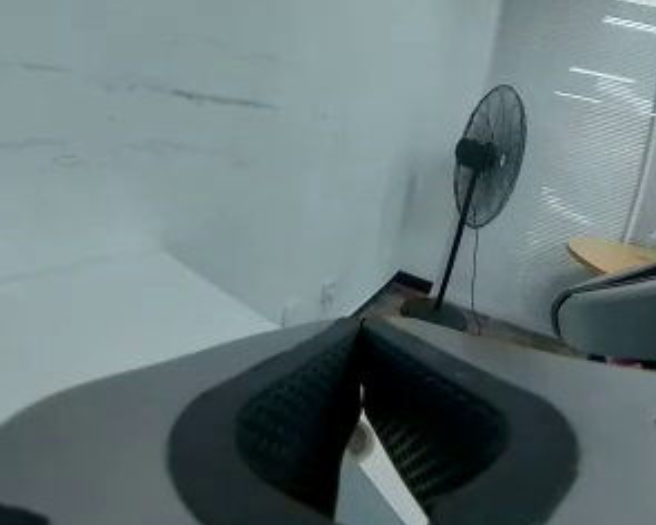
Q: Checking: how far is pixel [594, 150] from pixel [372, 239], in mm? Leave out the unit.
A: 1502
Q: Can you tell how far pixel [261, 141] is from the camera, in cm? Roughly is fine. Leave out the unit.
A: 78
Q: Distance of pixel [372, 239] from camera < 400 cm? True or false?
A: true
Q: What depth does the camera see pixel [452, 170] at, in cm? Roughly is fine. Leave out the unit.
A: 207
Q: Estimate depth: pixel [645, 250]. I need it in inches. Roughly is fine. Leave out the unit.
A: 61
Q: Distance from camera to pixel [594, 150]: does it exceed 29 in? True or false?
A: true
